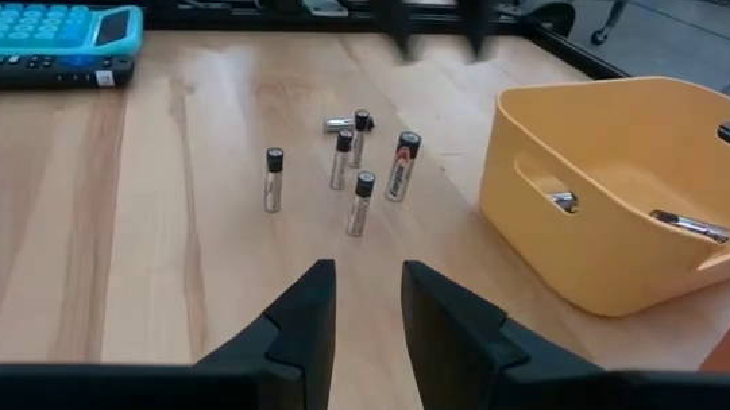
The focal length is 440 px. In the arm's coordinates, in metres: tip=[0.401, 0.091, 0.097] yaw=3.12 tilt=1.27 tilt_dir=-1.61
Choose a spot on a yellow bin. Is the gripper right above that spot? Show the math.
Yellow bin: at (613, 142)
Going straight down, the gripper lands: below the image
Gap right in the image ≈ 0.223 m
Gap up in the image ≈ 0.229 m
Image right, in the arm's axes = (cos(yaw), sin(yaw)) = (cos(3.12), sin(3.12)) = (-1.000, 0.022)
Image up, in the arm's axes = (-sin(yaw), cos(yaw)) = (-0.022, -1.000)
Move = gap right * image right + gap up * image up = 0.223 * (-1.000, 0.022) + 0.229 * (-0.022, -1.000) = (-0.228, -0.224) m
New position = tip + move = (0.401, 0.091) + (-0.228, -0.224) = (0.173, -0.133) m
Length of the move = sqrt((-0.228)^2 + (-0.224)^2) = 0.320 m
Lined up (within 0.02 m)? 0.320 >= 0.02, so no
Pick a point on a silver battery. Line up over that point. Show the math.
Silver battery: at (363, 177)
Going straight down, the gripper lands: below the image
Gap right in the image ≈ 0.012 m
Gap up in the image ≈ 0.126 m
Image right, in the arm's axes = (cos(yaw), sin(yaw)) = (cos(3.12), sin(3.12)) = (-1.000, 0.022)
Image up, in the arm's axes = (-sin(yaw), cos(yaw)) = (-0.022, -1.000)
Move = gap right * image right + gap up * image up = 0.012 * (-1.000, 0.022) + 0.126 * (-0.022, -1.000) = (-0.015, -0.126) m
New position = tip + move = (0.401, 0.091) + (-0.015, -0.126) = (0.386, -0.035) m
Length of the move = sqrt((-0.015)^2 + (-0.126)^2) = 0.127 m
Lined up already (within 0.02 m)? 0.127 >= 0.02, so no
